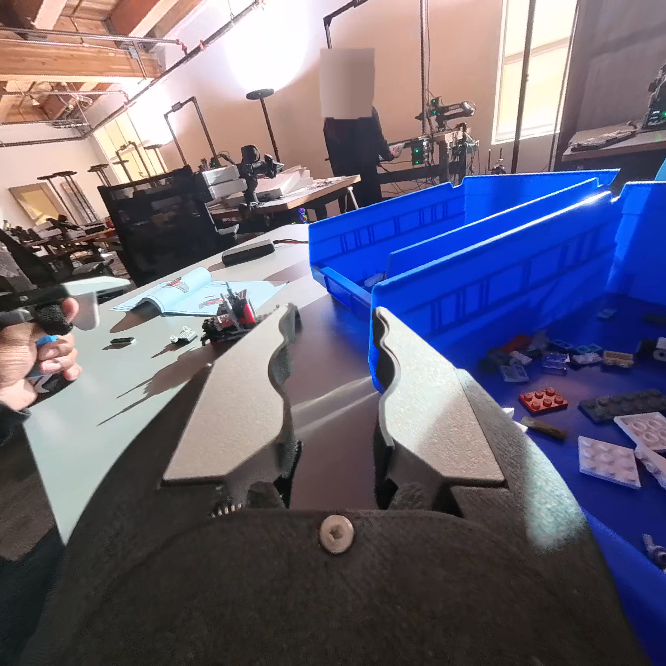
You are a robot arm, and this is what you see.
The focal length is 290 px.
In this image, the depth of the spot at column 287, row 103 is roughly 4.09 m.
The spot at column 423, row 63 appears at a camera distance of 2.28 m.
For the spot at column 34, row 396 versus the spot at column 12, row 283, the deeper object is the spot at column 12, row 283.
The spot at column 184, row 247 is at a depth of 1.50 m.
The straight-line distance between the spot at column 184, row 247 and the spot at column 287, row 103 is 3.80 m.
